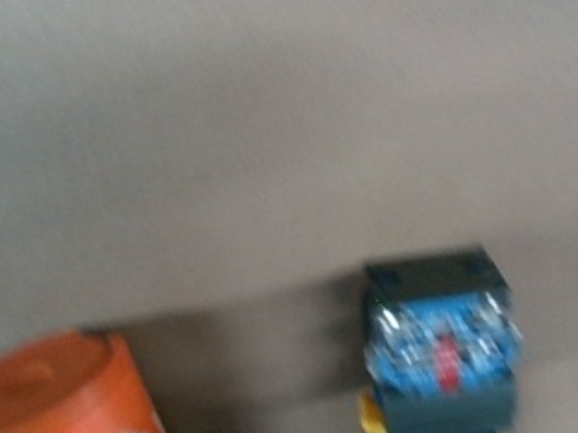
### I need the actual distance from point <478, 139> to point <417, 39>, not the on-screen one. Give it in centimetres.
about 2.9 centimetres

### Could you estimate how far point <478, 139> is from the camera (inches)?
about 6.9 inches

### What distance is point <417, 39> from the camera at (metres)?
about 0.166 metres

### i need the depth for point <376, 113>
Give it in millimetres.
about 173 millimetres

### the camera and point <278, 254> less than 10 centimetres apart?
no

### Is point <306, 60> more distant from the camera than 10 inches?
no

